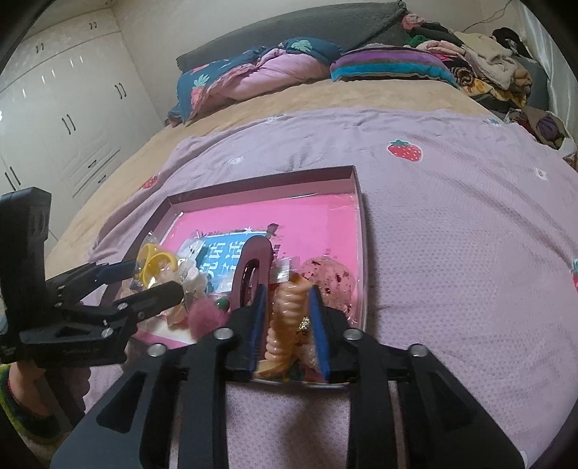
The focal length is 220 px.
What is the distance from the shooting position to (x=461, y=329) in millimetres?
120

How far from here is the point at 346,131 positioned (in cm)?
38.7

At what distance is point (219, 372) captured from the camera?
0.198ft

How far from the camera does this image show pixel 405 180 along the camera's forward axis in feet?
0.818

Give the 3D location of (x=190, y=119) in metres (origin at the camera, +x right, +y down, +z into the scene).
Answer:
(-0.578, -0.702, 1.107)

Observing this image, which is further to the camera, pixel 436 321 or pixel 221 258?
pixel 221 258

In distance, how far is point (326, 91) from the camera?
734mm

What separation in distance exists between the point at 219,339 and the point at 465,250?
216mm

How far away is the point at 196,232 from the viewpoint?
0.298m

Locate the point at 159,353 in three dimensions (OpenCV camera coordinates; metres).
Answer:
(-0.047, 0.043, 0.063)

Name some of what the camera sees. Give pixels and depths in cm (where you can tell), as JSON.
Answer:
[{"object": "tan bedsheet", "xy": [275, 101], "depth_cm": 79.2}, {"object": "coiled peach hair tie", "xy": [285, 324]}, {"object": "striped pillow", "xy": [390, 67], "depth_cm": 69.6}]

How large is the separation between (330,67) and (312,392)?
1.214m

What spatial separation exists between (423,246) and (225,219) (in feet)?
0.810

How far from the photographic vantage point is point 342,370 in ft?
0.211

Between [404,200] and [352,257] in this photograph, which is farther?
[404,200]

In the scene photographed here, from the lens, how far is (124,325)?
3.66 inches

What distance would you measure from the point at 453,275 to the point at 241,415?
0.210m

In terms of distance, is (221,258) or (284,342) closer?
(284,342)
